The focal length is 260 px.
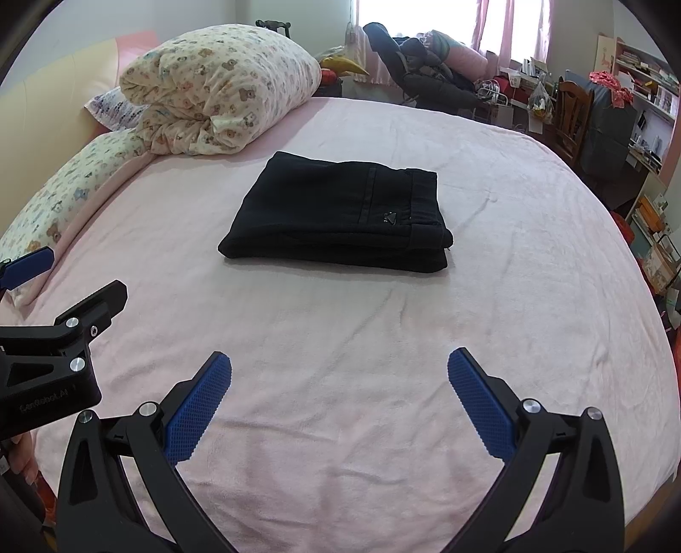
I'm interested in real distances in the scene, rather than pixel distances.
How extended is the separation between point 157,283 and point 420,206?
41.0cm

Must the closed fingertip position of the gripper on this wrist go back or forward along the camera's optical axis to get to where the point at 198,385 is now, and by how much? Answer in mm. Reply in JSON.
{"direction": "back", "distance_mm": 48}

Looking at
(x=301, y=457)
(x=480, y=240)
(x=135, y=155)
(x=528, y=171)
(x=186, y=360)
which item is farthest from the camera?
(x=528, y=171)

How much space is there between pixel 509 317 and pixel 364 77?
2218mm

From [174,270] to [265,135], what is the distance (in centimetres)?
50.4

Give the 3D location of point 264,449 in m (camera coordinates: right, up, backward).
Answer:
(-0.070, -0.161, -0.199)

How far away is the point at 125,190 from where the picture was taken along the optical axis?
0.49 metres

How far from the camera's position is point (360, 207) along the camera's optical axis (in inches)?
14.81

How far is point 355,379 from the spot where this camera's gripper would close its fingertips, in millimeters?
139

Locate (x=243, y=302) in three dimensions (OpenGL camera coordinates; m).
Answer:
(-0.117, -0.032, -0.305)

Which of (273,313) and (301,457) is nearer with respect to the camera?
(301,457)

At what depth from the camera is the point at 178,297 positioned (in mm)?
304

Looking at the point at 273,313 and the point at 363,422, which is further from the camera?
the point at 273,313

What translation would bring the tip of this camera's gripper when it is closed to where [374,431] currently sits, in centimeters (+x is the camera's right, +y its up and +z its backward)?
(3.2, -11.0, -8.6)

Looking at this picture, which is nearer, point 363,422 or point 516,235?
point 363,422

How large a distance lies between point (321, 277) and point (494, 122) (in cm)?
186.6

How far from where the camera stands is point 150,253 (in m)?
0.35

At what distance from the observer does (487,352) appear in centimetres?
26.4

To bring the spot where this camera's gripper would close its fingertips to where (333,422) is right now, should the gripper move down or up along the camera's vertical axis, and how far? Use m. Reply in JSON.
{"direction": "down", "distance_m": 0.102}

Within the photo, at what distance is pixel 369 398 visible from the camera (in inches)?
9.32

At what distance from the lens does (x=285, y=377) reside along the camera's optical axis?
249 mm

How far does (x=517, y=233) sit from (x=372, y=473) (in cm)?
46.2

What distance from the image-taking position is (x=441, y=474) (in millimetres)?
181

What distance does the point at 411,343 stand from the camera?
10.91 inches

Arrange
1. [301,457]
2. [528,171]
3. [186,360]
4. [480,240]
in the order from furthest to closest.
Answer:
1. [528,171]
2. [480,240]
3. [186,360]
4. [301,457]

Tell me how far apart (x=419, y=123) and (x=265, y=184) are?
66.1 cm

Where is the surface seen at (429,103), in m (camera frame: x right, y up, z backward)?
(0.520, 1.007, -1.209)
